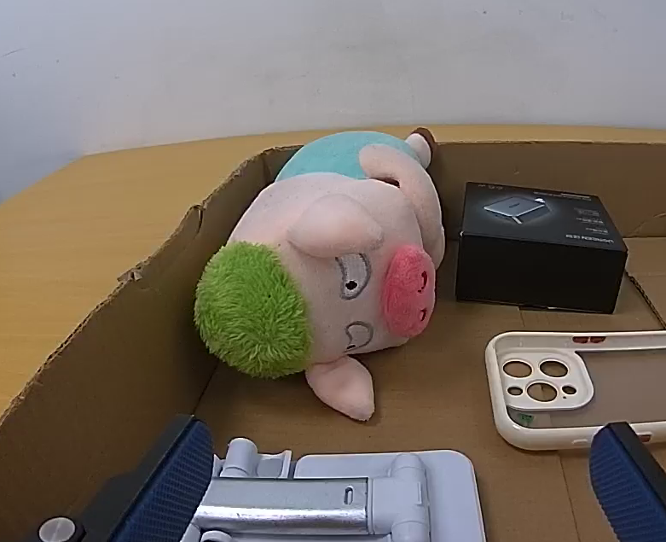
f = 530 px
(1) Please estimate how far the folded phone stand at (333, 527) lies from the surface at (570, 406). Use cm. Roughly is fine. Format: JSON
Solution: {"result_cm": 13}
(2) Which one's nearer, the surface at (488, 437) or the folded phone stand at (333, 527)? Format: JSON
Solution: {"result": "folded phone stand at (333, 527)"}
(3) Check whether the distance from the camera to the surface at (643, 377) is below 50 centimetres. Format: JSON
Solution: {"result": true}
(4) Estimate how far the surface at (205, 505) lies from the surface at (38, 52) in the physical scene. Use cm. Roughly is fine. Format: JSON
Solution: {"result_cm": 99}
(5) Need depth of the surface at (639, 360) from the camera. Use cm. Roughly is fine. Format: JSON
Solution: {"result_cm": 24}
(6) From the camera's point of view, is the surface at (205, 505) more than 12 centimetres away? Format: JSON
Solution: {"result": true}
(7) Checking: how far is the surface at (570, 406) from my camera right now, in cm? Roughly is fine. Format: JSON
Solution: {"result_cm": 22}
